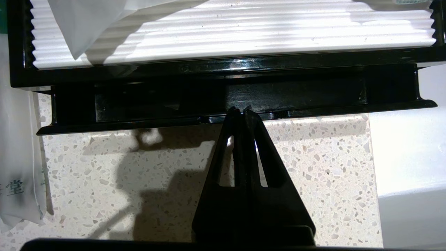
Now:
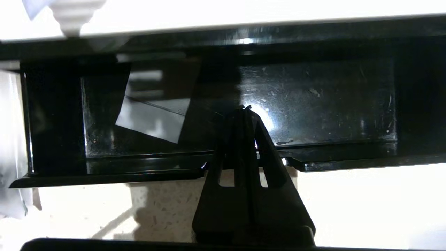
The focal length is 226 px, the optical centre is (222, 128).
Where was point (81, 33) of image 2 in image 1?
[104, 63]
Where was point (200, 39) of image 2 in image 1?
[202, 67]
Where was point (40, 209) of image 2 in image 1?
[52, 214]
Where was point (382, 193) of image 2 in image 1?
[359, 194]
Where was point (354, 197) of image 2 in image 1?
[335, 198]
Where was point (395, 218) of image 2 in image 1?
[371, 216]
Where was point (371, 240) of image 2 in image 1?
[351, 236]
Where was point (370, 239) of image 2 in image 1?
[350, 236]
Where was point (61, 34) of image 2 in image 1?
[89, 63]
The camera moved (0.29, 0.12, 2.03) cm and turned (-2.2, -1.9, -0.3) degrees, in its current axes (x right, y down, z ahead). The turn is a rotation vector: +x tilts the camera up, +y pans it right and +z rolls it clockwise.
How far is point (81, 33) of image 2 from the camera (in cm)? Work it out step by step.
Match in image 1: (104, 63)
Lens distortion: small
With the camera's turn undone = (104, 63) rotated by (2.2, 1.9, 0.3) degrees = (112, 54)
Disparity in x = 112 - 81 = 31 px
Pixels from centre = 112 - 222 = -110 px
Depth = (focal length * move right - pixels from centre * move ahead) / disparity = (226 * 0.29 - (-110) * 2.03) / 31 = (65.54 - (-223.3)) / 31 = 288.84 / 31 = 9.3 cm
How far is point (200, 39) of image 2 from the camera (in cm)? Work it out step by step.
Match in image 1: (202, 67)
Lens distortion: small
With the camera's turn undone = (202, 67) rotated by (2.2, 1.9, 0.3) degrees = (210, 58)
Disparity in y = 58 - 39 = 19 px
Pixels from centre = 58 - 128 = -70 px
Depth = (focal length * move down - pixels from centre * move ahead) / disparity = (226 * 0.12 - (-70) * 2.03) / 19 = (27.12 - (-142.1)) / 19 = 169.22 / 19 = 8.9 cm
